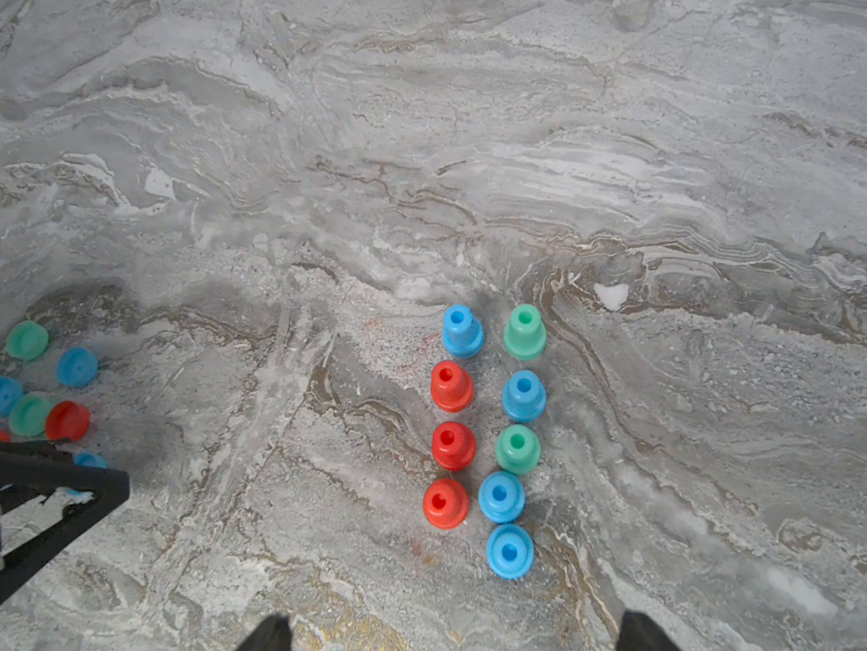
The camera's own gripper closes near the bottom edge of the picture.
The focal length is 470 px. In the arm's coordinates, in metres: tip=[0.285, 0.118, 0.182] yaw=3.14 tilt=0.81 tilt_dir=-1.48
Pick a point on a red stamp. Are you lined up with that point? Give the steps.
Red stamp: pixel (452, 446)
Spot straight below the gripper: (494, 589)
Error right in the picture ~ -0.019 m
Error up in the picture ~ 0.067 m
Picture right, in the arm's axes = (cos(yaw), sin(yaw)) = (cos(3.14), sin(3.14)) = (-1.000, 0.002)
Picture up, in the arm's axes = (-sin(yaw), cos(yaw)) = (-0.002, -1.000)
Move = error right * picture right + error up * picture up = -0.019 * (-1.000, 0.002) + 0.067 * (-0.002, -1.000) = (0.019, -0.067) m
Goal = tip + move = (0.285, 0.118) + (0.019, -0.067) = (0.304, 0.051) m
Distance to move = sqrt(0.019**2 + (-0.067)**2) = 0.070 m
Lined up (within 0.02 m)? 0.070 >= 0.02, so no
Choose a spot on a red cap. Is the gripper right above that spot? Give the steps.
Red cap: pixel (68, 420)
Spot straight below the gripper: (494, 589)
Error right in the picture ~ -0.281 m
Error up in the picture ~ 0.094 m
Picture right, in the arm's axes = (cos(yaw), sin(yaw)) = (cos(3.14), sin(3.14)) = (-1.000, 0.002)
Picture up, in the arm's axes = (-sin(yaw), cos(yaw)) = (-0.002, -1.000)
Move = error right * picture right + error up * picture up = -0.281 * (-1.000, 0.002) + 0.094 * (-0.002, -1.000) = (0.281, -0.095) m
Goal = tip + move = (0.285, 0.118) + (0.281, -0.095) = (0.566, 0.023) m
Distance to move = sqrt(0.281**2 + (-0.095)**2) = 0.297 m
Lined up (within 0.02 m)? 0.297 >= 0.02, so no
